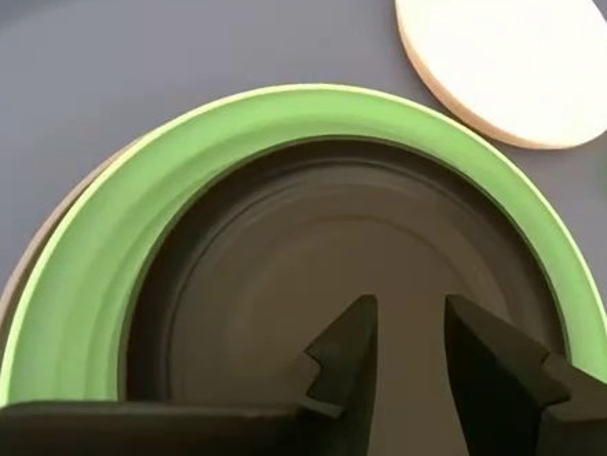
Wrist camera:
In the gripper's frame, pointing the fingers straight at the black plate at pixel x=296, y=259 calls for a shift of 0.044 m left and 0.029 m down.
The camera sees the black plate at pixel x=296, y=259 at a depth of 0.214 m.
